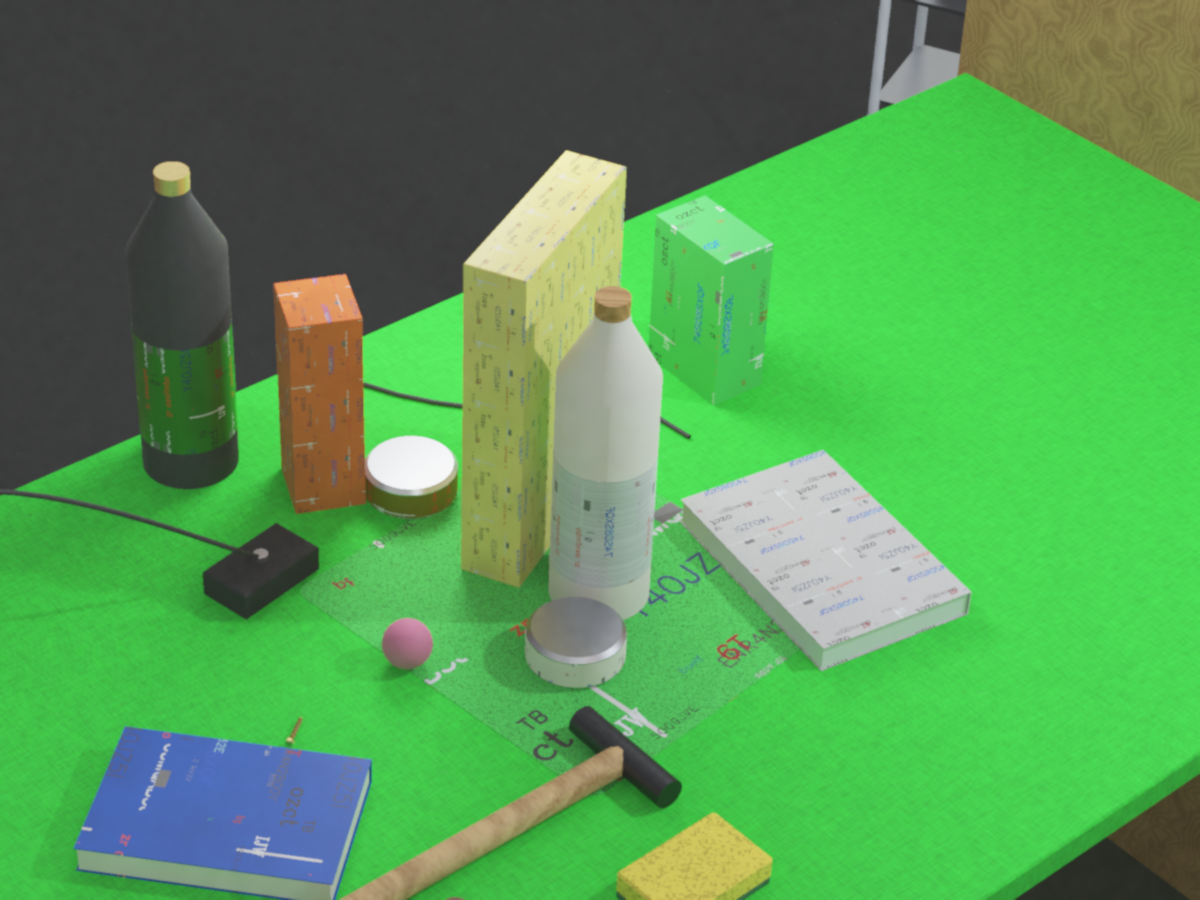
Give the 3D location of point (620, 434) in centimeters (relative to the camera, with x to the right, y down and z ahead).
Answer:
(1.7, -1.3, 224.8)

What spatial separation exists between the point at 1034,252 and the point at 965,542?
1.616 feet

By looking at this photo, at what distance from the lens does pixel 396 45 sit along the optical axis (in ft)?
16.42

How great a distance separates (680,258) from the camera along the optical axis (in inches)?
101.64

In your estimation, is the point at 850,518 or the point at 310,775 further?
the point at 850,518

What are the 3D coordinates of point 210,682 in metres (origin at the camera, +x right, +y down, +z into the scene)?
(-0.325, 0.194, 2.296)

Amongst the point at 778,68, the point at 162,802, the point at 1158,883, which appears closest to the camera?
the point at 162,802

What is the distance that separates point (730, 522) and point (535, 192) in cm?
35.4

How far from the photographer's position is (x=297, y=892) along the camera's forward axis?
2.10 metres

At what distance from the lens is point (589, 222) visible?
2.30 m

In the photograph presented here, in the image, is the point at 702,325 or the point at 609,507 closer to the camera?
the point at 609,507

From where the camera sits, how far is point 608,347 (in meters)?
2.22

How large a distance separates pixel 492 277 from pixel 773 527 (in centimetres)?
38.9

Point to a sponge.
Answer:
(698, 866)

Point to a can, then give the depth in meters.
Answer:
[575, 642], 2.299 meters

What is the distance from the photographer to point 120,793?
2155 millimetres

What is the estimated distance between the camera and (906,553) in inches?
95.34

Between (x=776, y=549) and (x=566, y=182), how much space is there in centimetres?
37.5

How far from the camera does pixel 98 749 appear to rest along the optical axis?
2.23 metres
